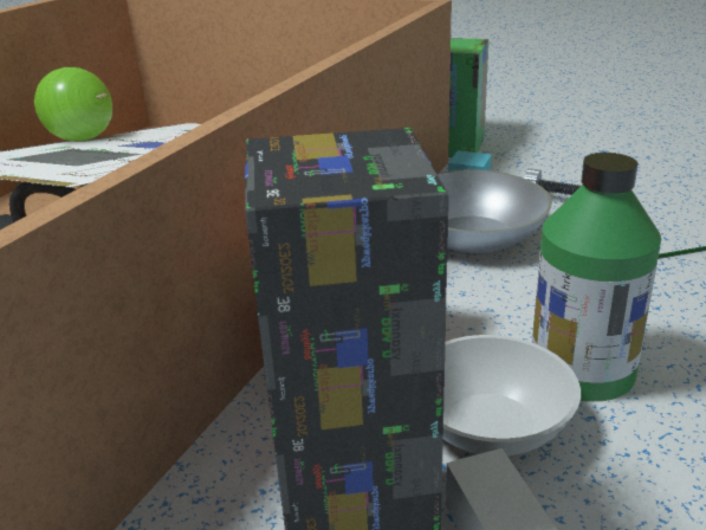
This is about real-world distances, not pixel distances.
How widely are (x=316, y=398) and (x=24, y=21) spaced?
0.63 meters

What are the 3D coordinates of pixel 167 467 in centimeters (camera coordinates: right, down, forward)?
(-10.3, 11.3, 42.1)

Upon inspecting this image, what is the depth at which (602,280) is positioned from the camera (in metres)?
0.41

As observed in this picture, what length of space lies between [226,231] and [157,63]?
537mm

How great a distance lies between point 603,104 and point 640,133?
114 mm

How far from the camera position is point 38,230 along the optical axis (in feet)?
1.01

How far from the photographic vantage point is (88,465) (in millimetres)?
361

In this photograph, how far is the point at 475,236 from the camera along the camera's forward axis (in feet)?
1.92

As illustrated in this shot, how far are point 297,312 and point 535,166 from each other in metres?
0.58

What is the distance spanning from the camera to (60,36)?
2.623 feet

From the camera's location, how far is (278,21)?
806 millimetres

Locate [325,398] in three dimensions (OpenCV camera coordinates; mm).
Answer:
(-11, 52, 294)

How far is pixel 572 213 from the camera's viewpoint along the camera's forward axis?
0.42 m

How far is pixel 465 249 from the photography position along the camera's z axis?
606 millimetres

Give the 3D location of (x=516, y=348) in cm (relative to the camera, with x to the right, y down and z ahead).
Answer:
(10.2, 5.2, 46.1)

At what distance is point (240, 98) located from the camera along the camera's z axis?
34.35 inches

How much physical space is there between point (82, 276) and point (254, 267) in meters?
0.11

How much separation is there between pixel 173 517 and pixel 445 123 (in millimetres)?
512
